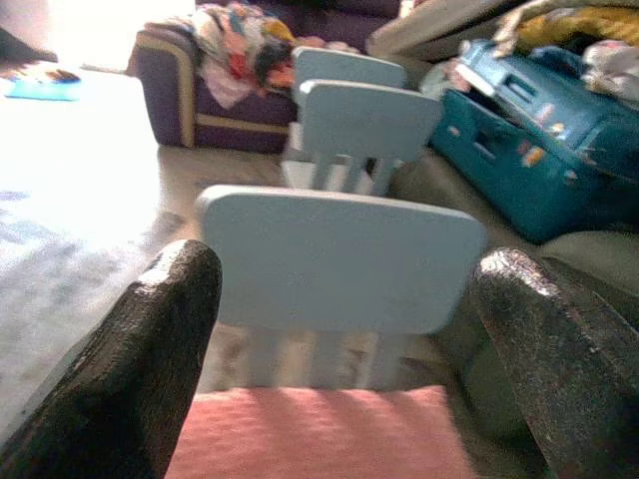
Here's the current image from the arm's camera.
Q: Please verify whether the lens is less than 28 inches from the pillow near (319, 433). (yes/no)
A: Yes.
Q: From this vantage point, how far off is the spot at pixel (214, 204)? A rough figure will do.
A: 47 centimetres.
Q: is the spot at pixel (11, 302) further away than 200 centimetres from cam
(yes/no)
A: No.
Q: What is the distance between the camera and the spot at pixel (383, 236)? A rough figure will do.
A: 52 centimetres.
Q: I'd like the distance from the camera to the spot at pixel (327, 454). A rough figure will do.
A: 50 centimetres.
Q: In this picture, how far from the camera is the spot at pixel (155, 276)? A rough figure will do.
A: 8 centimetres.
